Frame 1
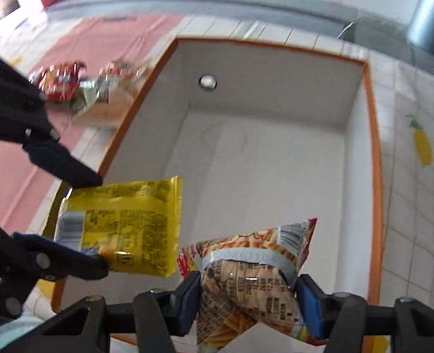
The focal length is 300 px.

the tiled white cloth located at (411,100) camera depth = 40.1 cm
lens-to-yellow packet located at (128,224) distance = 17.0 cm
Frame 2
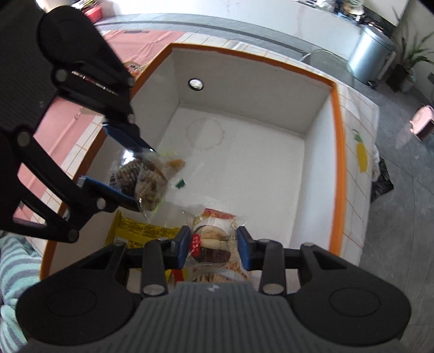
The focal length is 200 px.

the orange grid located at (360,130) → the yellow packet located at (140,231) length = 42.8 cm
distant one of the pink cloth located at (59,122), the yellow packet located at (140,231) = The pink cloth
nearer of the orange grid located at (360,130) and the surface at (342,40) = The orange grid located at (360,130)
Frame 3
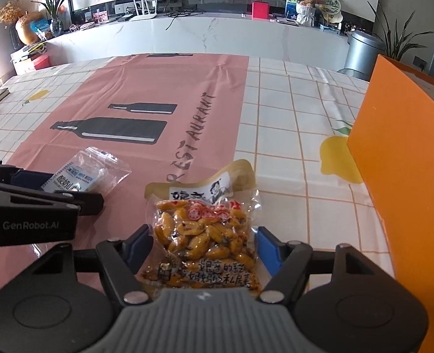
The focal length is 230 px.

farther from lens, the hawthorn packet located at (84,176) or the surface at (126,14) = The surface at (126,14)
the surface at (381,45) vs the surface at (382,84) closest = The surface at (382,84)
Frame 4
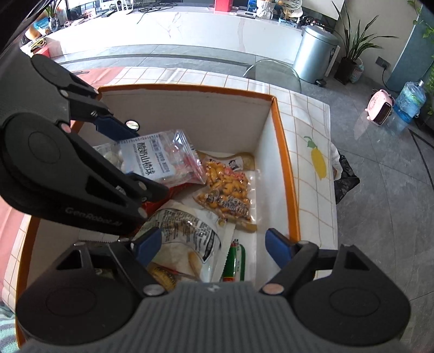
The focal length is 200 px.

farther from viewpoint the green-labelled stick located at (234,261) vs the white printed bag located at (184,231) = The green-labelled stick
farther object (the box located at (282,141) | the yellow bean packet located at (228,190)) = The yellow bean packet
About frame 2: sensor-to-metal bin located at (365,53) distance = 83.5 cm
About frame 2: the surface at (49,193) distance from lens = 25.2 cm
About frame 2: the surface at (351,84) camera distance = 97.7 cm
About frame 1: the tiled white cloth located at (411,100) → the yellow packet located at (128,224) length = 45.7 cm
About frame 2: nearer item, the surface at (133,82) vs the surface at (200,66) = The surface at (133,82)
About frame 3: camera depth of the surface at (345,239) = 16.6 cm
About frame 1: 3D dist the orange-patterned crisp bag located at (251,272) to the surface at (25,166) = 41.8 cm
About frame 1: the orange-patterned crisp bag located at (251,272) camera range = 11.9 cm
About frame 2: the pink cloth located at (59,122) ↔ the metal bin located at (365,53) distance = 157.3 cm
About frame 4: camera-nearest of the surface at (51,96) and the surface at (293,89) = The surface at (51,96)
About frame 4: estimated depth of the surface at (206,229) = 18.0 cm
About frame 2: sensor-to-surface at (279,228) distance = 24.0 cm
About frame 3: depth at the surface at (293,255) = 8.4 cm
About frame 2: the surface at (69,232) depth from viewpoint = 9.3 cm
